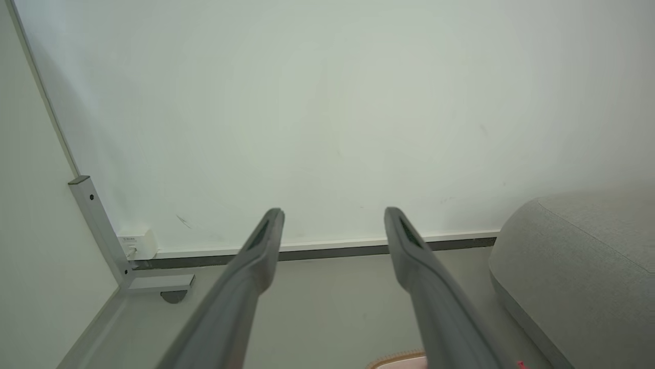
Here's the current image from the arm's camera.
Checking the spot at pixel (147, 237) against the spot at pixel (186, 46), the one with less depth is the spot at pixel (186, 46).
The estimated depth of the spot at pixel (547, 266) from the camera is 49.6cm.
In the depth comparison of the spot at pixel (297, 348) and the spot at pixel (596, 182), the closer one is the spot at pixel (297, 348).
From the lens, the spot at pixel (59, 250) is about 47.3cm away.
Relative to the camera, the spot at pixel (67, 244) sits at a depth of 49.3cm.
